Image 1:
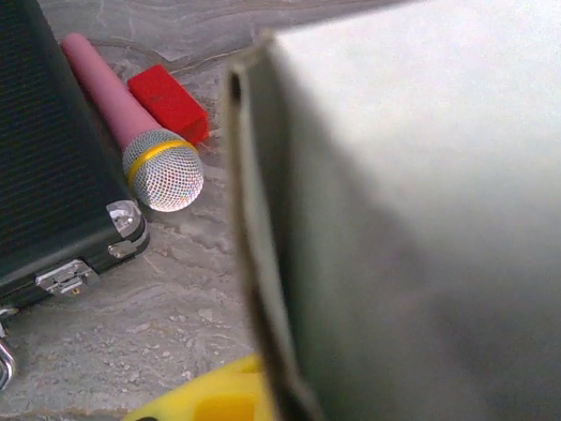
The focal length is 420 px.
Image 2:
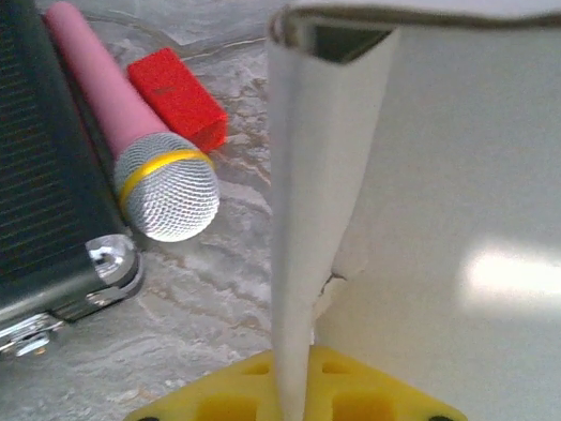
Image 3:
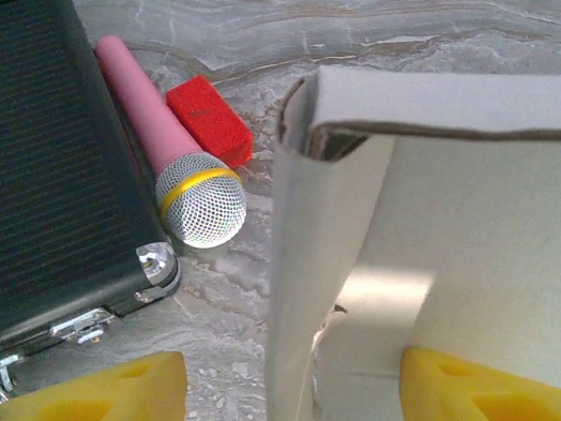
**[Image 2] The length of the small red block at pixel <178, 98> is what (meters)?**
About 0.067 metres

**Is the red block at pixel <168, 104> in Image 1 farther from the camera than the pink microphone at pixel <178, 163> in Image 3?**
Yep

